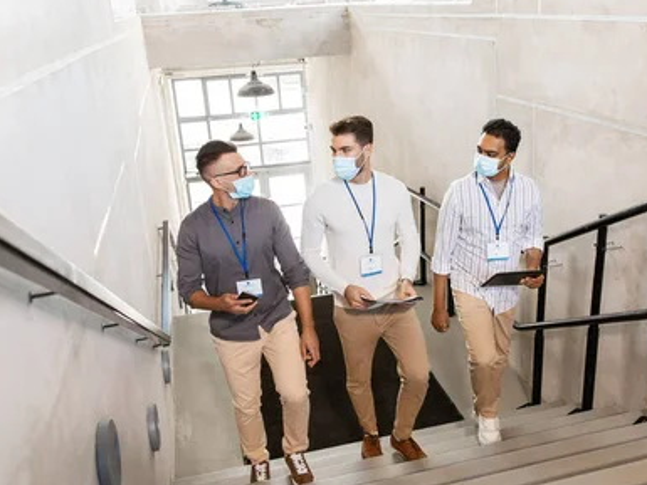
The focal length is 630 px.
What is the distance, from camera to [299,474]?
2765 millimetres

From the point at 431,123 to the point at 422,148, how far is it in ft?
1.06

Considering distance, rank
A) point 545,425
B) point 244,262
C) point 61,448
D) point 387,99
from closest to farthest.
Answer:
point 61,448
point 244,262
point 545,425
point 387,99

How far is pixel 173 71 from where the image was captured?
11753mm

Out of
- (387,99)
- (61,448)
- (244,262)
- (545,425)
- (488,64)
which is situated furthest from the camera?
(387,99)

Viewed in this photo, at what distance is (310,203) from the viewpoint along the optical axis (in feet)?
8.79

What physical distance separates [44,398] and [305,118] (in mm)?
12315

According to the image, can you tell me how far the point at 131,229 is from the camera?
10.5ft

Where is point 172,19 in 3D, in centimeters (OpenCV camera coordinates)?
(-164, -244, 697)

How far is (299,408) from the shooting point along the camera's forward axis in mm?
2793

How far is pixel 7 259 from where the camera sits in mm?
963

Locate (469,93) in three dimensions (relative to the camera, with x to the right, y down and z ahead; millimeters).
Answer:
(999, -1020, 4235)

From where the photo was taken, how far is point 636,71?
8.49ft

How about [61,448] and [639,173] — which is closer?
[61,448]

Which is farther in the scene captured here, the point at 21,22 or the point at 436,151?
the point at 436,151

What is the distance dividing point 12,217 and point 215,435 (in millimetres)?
3312

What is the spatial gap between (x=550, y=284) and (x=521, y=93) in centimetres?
112

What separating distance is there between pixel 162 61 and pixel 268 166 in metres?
6.40

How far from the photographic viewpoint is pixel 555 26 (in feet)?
10.3

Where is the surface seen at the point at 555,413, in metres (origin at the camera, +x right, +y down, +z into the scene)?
(1.24, 0.92, 3.33)

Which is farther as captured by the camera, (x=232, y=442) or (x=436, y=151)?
(x=436, y=151)

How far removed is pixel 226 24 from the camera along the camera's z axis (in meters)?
7.07

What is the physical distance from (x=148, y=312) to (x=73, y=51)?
1773 millimetres
